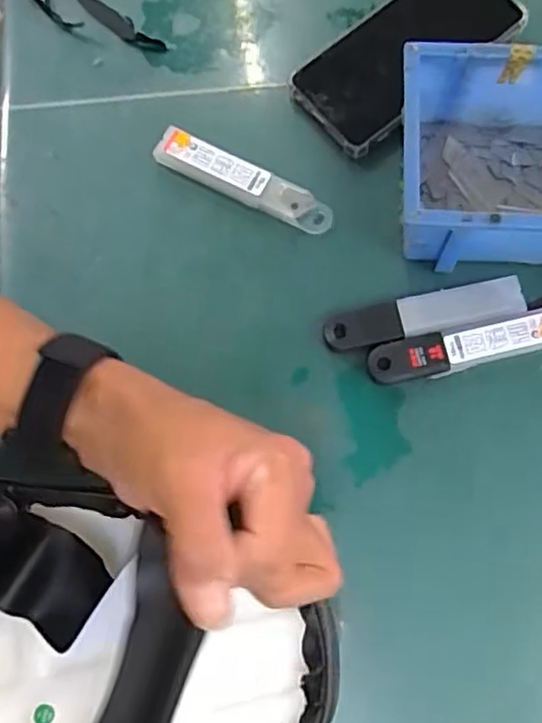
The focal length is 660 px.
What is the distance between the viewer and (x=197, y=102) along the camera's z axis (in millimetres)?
463

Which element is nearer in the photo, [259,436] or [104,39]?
[259,436]

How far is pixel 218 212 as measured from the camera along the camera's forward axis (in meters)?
0.443

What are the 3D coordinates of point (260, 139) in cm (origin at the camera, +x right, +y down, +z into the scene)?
(-0.6, -15.1, 44.6)

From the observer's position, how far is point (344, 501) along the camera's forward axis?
39.0cm

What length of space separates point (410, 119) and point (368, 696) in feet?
1.127

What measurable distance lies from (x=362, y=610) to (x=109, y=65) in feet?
1.344

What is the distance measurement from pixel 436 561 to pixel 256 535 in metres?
0.184

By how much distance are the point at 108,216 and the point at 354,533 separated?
0.870 ft

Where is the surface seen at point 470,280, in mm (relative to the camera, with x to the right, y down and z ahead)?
(131, -53, 419)

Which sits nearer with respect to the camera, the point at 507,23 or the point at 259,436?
the point at 259,436

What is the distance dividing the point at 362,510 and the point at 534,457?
0.363 ft

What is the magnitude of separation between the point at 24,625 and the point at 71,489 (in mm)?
79

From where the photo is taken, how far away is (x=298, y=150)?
0.441 m

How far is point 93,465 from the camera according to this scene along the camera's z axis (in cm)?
29.6

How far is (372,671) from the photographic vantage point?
380 millimetres

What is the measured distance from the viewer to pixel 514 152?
42.8 centimetres

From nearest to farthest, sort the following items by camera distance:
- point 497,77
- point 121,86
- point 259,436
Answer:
1. point 259,436
2. point 497,77
3. point 121,86

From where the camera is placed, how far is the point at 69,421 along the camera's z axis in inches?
11.36

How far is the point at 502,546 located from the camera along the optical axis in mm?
382

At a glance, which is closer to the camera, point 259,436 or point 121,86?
point 259,436

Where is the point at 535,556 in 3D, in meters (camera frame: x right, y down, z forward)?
(0.158, 0.115, 0.379)

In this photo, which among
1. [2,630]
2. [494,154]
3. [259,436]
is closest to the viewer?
[259,436]
